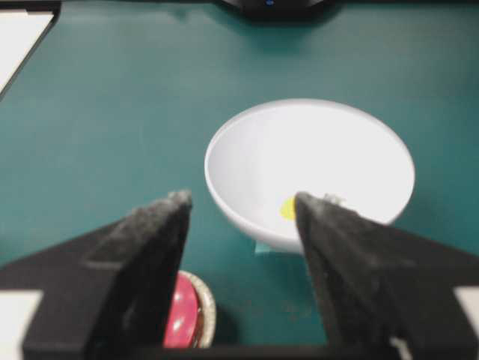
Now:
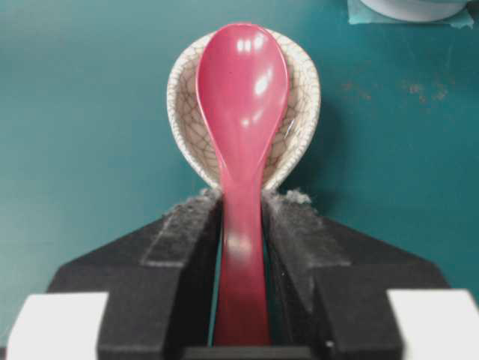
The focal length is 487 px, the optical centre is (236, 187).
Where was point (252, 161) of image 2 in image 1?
out of view
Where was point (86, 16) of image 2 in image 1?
[83, 232]
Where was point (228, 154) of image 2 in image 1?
out of view
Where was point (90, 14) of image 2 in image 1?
[86, 230]
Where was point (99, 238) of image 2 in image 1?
out of view
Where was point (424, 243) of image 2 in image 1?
out of view
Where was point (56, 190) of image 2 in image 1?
out of view
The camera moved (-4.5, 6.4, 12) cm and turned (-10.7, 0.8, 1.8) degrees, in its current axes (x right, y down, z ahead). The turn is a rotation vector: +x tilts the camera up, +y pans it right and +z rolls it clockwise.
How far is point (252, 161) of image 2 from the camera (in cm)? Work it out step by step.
Same point in image 1: out of view, so can't triangulate
Depth ≈ 17.6 cm
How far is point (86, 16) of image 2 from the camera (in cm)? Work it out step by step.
Same point in image 1: (83, 232)
Lens distortion: small
Corrected for the turn = (83, 232) rotated by (10.7, -0.8, -1.8) degrees = (76, 146)
Shift in y = 146 − 16 = 130 px
Pixels from centre = 146 − 187 = -41 px
Depth = (focal length × move down − pixels from centre × move ahead) / shift = (487 × 6.4 − (-41) × 12) / 130 = (3116.8 − (-492)) / 130 = 3608.8 / 130 = 27.8 cm
